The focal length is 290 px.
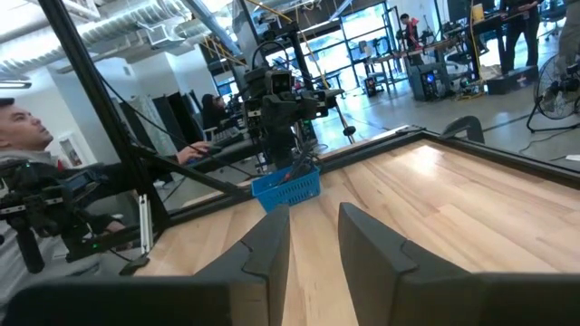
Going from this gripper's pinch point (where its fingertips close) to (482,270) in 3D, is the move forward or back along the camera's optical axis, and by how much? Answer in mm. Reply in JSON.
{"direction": "forward", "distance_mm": 204}

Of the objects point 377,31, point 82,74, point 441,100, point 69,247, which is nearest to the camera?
point 82,74

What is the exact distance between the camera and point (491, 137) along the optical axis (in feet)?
8.94

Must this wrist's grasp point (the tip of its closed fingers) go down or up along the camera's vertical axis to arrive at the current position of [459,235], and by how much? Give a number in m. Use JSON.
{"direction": "down", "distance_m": 0.072}

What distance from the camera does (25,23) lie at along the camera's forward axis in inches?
150.59

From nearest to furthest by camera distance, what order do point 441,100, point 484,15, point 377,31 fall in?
point 484,15
point 441,100
point 377,31

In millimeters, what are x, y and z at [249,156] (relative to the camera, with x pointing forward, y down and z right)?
(1256, -39, -162)

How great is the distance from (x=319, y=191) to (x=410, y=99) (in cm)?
488.8

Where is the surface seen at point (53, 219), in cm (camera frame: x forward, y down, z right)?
(72.2, 13.5, -58.2)

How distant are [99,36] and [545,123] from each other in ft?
17.84

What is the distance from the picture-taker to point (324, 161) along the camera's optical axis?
2.677 ft

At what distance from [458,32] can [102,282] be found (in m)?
4.93

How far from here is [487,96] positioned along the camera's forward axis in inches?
154.76

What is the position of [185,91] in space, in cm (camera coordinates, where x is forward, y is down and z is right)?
(522.8, -132.5, -182.5)

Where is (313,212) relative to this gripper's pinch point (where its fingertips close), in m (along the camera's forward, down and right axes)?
(0.473, 0.075, 0.040)

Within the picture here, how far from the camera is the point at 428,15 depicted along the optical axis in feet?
14.56

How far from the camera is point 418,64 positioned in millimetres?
4542

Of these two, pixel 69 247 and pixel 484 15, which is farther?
pixel 484 15

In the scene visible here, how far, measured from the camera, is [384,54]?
4930 mm

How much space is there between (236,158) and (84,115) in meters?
5.14

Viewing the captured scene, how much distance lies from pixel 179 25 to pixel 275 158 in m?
5.07

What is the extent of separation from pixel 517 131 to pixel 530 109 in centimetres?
63.9

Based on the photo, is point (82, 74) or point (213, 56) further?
point (213, 56)

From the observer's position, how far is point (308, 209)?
0.60 metres

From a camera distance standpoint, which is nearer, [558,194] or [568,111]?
[558,194]

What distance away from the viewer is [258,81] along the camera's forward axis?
0.64 m

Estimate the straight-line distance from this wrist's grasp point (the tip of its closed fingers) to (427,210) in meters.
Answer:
0.40
